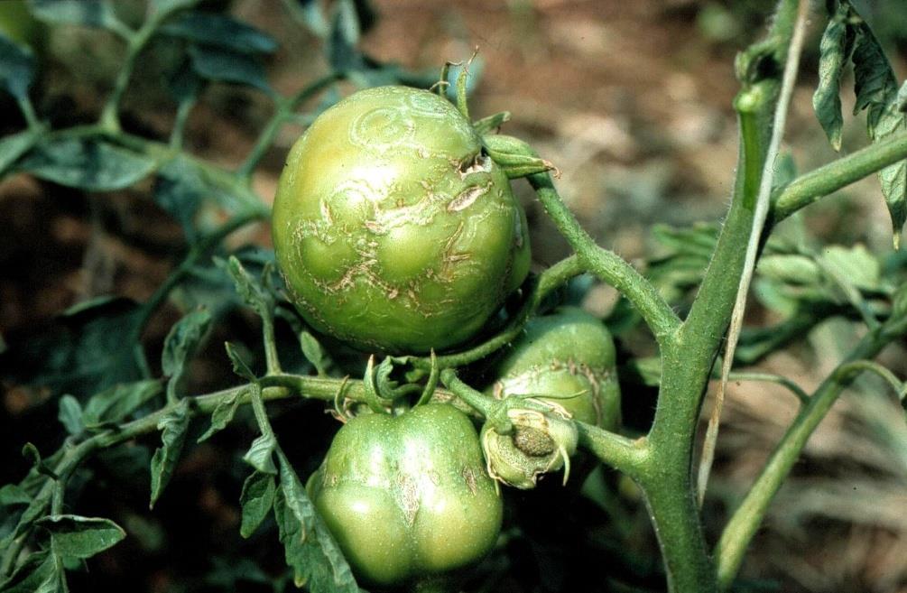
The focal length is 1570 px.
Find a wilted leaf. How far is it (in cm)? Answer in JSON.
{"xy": [220, 32], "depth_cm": 53.3}
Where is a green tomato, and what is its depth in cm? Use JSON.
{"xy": [397, 224], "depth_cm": 35.3}
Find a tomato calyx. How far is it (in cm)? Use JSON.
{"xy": [528, 440], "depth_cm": 35.3}
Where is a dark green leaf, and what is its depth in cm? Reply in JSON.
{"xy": [86, 164], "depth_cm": 51.3}
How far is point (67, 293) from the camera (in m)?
0.63
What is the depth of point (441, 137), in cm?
35.7
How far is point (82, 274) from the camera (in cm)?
64.0
